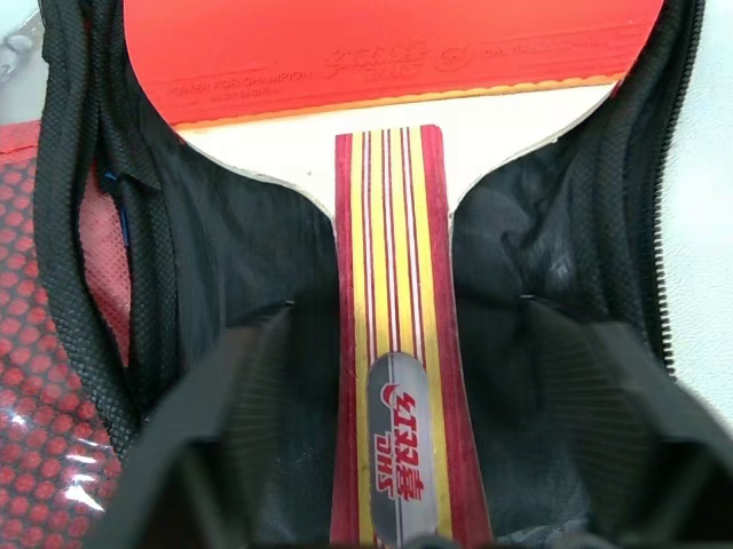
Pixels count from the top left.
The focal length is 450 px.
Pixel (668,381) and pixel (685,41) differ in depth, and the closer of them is pixel (668,381).
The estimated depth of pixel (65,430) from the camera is 0.110 meters.
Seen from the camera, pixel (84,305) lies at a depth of 0.111 meters.
